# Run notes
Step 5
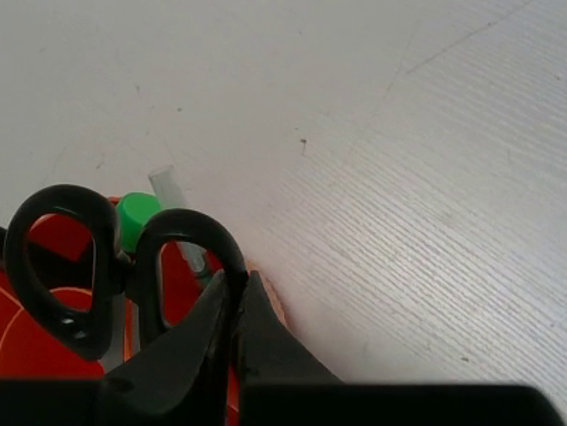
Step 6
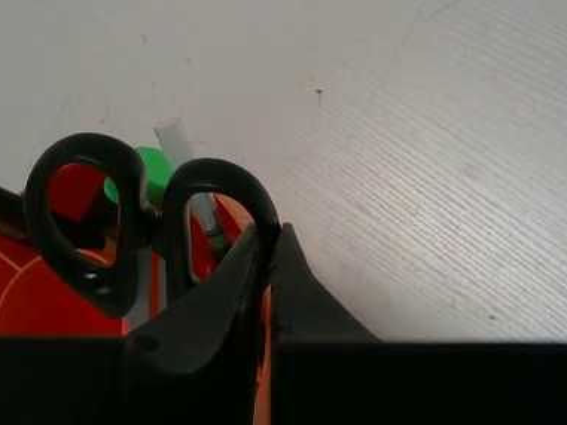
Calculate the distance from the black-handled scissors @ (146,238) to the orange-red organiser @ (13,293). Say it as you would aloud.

eleven centimetres

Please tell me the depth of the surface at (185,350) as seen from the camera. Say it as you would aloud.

eight centimetres

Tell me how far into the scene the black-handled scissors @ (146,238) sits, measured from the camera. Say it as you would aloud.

fifteen centimetres

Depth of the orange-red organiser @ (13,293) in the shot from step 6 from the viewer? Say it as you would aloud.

twenty-three centimetres

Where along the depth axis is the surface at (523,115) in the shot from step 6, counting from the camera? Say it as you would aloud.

thirty centimetres

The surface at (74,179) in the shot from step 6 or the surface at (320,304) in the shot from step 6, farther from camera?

the surface at (74,179) in the shot from step 6

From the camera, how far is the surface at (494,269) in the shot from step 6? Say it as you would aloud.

twenty-nine centimetres

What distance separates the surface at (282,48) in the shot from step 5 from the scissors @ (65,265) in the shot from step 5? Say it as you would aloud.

twenty centimetres

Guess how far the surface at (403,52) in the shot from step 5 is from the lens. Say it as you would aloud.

thirty-four centimetres

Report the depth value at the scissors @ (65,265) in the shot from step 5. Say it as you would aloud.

twenty-four centimetres

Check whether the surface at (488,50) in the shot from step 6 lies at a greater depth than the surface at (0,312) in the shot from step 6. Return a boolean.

true

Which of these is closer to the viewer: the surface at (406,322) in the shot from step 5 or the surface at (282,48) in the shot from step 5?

the surface at (406,322) in the shot from step 5

